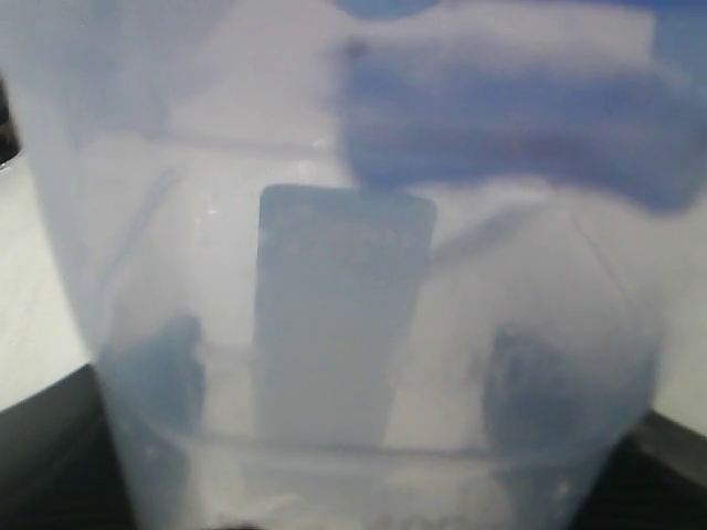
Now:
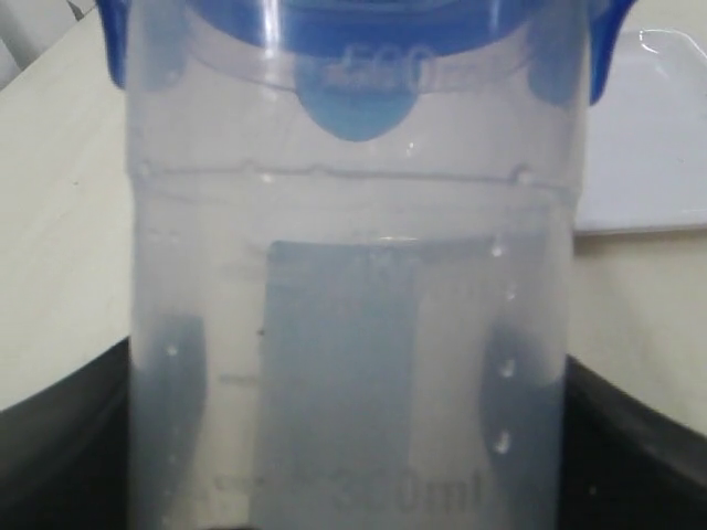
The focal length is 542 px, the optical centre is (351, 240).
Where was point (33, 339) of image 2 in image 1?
out of view
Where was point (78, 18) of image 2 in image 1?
out of view
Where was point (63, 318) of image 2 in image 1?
out of view
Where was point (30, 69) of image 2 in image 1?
out of view
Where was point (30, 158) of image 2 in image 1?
out of view
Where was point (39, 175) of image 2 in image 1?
out of view
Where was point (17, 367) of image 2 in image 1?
out of view
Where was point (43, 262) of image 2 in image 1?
out of view
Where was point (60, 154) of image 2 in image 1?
out of view
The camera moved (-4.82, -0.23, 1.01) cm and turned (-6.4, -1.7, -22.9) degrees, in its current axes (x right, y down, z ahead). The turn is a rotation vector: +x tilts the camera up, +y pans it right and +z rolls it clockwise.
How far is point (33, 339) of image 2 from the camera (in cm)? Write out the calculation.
Same point in image 1: out of view, so can't triangulate
Depth by eye ≈ 24.0 cm
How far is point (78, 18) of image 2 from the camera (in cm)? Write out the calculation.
Same point in image 1: out of view, so can't triangulate
Depth by eye ≈ 60.8 cm
